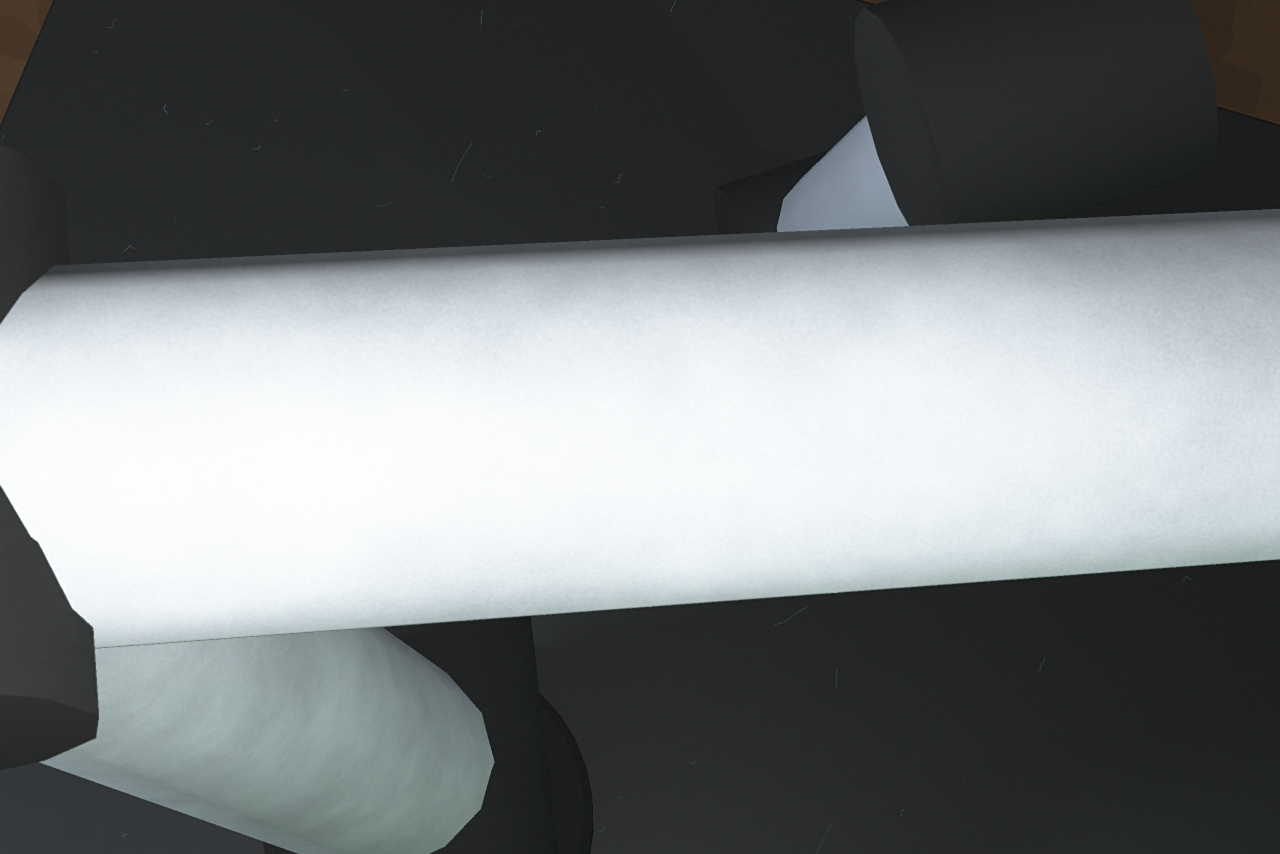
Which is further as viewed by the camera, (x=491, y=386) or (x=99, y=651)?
(x=99, y=651)

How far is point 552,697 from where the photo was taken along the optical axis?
118.2 cm

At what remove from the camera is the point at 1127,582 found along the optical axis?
119.9cm

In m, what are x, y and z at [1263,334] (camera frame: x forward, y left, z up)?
(0.584, -0.139, 0.021)

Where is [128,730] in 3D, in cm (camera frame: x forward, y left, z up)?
(67.5, 13.2, -7.8)

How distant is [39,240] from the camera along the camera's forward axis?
55.9 centimetres

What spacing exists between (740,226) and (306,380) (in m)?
0.580

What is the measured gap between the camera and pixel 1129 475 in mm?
580

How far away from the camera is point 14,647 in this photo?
0.519 m

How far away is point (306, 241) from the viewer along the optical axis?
1.242 m

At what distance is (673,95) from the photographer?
1265mm

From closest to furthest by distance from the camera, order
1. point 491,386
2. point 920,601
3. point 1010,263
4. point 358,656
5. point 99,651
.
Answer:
point 491,386, point 1010,263, point 99,651, point 358,656, point 920,601

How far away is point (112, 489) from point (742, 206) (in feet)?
1.991

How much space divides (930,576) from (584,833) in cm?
56.4

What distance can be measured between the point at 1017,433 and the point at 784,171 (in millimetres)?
566

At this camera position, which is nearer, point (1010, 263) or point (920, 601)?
point (1010, 263)

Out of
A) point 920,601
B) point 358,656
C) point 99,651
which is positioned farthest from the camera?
point 920,601

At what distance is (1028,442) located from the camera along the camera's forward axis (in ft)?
1.877

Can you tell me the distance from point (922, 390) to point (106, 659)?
210 millimetres

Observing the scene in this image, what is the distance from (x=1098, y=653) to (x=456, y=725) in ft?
1.204

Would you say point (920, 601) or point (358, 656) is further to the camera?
point (920, 601)

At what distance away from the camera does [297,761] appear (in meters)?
0.787

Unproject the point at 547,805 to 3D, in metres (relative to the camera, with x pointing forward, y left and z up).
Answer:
(1.027, 0.036, -0.148)
